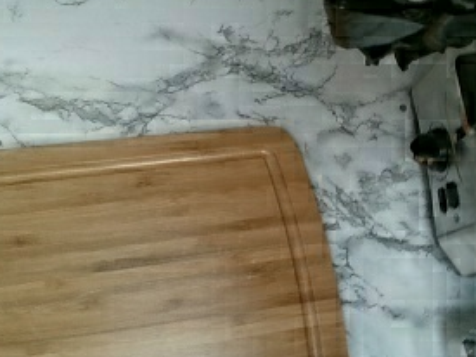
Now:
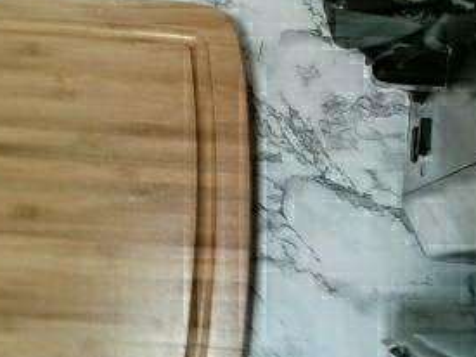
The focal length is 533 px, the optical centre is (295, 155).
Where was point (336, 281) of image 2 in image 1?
[398, 308]
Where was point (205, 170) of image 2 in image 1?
[294, 246]
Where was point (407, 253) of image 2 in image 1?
[441, 278]
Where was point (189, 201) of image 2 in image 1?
[289, 271]
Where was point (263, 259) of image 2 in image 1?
[344, 303]
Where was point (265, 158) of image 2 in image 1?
[327, 228]
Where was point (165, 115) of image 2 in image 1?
[257, 211]
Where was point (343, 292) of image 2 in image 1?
[404, 315]
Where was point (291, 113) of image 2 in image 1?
[338, 191]
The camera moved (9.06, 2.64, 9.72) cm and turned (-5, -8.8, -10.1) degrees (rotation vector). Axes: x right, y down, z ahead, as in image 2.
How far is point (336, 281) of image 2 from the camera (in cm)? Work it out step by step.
In image 1: (398, 308)
Lens distortion: small
With the camera's turn undone = (398, 308) rotated by (5, 8.8, 10.1) degrees = (457, 287)
Shift in x = 457 - 336 = 121 px
Pixels from centre = 457 - 295 = 162 px
Depth = (focal length · move right - pixels from centre · move ahead) / shift = (533 · 9.06 - 162 · 9.72) / 121 = (4828.98 - 1574.64) / 121 = 3254.34 / 121 = 26.9 cm
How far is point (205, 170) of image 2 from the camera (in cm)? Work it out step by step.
In image 1: (294, 246)
Lens distortion: small
With the camera's turn undone = (294, 246) rotated by (5, 8.8, 10.1) degrees = (364, 205)
Shift in x = 364 - 205 = 159 px
Pixels from centre = 364 - 295 = 69 px
Depth = (focal length · move right - pixels from centre · move ahead) / shift = (533 · 9.06 - 69 · 9.72) / 159 = (4828.98 - 670.68) / 159 = 4158.3 / 159 = 26.2 cm
